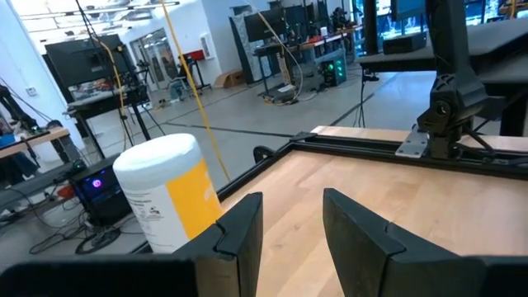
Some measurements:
<question>What left-right shift would put the TCP in line with the white-lidded yellow canister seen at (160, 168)?
a) left: 5 inches b) right: 5 inches</question>
<answer>a</answer>
<question>gripper pushed 4 inches where it points... still short of the white-lidded yellow canister?
a) No b) Yes</question>
<answer>b</answer>
